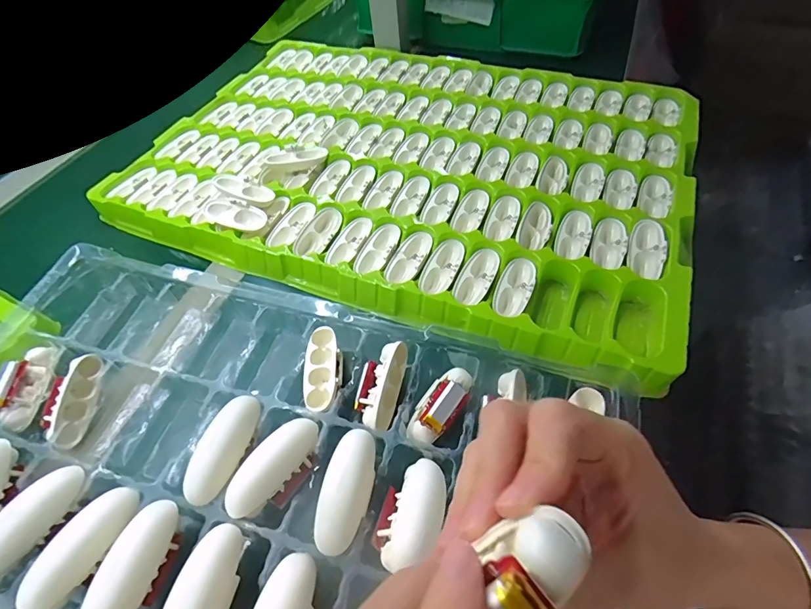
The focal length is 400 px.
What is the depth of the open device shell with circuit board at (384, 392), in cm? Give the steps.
Edges: (398, 341), (375, 431)
Physical span ≈ 6.5 cm
Apparent span = sqrt((398 - 375)^2 + (431 - 341)^2) = 93 px
Depth = focal length * physical span / apparent span = 400 * 6.5 / 93 = 28.0 cm
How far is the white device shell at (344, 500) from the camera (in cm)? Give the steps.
Edges: (362, 429), (328, 556)
Physical span ≈ 7.7 cm
Apparent span = sqrt((362 - 328)^2 + (556 - 429)^2) = 131 px
Depth = focal length * physical span / apparent span = 400 * 7.7 / 131 = 23.5 cm
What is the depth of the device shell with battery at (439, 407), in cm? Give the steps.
Edges: (466, 370), (413, 442)
Physical span ≈ 6.0 cm
Apparent span = sqrt((466 - 413)^2 + (442 - 370)^2) = 89 px
Depth = focal length * physical span / apparent span = 400 * 6.0 / 89 = 27.0 cm
